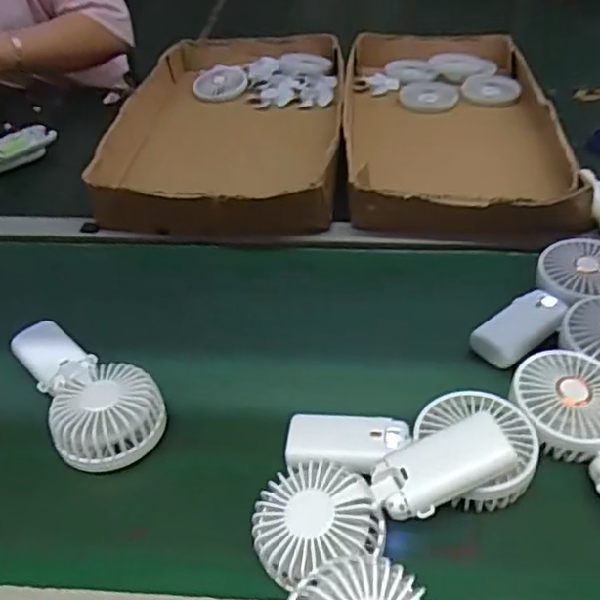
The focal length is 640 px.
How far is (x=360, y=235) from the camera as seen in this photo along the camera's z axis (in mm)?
738

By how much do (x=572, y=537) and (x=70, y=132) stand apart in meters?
0.811

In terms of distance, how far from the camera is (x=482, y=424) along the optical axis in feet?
1.442

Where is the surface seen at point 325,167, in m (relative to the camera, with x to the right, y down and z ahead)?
(0.030, -0.156, 0.748)

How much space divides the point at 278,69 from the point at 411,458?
781 mm

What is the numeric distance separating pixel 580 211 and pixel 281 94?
50.1cm

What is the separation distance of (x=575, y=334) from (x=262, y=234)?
1.114ft

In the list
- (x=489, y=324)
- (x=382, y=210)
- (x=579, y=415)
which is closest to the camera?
(x=579, y=415)

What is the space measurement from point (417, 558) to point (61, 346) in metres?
0.354

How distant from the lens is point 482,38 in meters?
1.069

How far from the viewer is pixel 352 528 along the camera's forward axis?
0.412 meters

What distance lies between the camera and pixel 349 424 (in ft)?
1.619

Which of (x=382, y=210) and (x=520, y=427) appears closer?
(x=520, y=427)

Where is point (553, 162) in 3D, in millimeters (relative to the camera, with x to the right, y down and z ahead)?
(340, -184, 852)

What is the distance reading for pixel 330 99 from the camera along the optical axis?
96.7 centimetres

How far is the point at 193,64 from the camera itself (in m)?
1.105

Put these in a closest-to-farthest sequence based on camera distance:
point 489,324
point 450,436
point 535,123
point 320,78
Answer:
point 450,436, point 489,324, point 535,123, point 320,78

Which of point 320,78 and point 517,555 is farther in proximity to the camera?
point 320,78

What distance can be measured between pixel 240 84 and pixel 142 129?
0.212m

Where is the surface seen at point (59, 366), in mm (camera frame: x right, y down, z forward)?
(-209, 58, 551)

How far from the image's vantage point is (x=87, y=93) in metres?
1.180

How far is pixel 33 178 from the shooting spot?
884mm

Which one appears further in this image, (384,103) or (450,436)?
(384,103)
